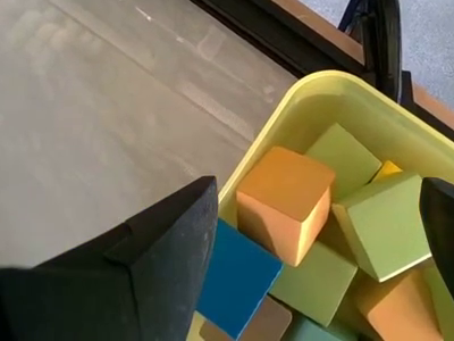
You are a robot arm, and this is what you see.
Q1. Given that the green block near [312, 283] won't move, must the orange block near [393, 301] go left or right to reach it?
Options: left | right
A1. left

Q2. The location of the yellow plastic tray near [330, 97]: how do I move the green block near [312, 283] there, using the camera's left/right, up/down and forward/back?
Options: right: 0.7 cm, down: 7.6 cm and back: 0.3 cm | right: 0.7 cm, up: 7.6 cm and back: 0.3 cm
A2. right: 0.7 cm, up: 7.6 cm and back: 0.3 cm

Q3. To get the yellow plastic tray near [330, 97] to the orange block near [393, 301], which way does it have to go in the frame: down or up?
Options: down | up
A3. down

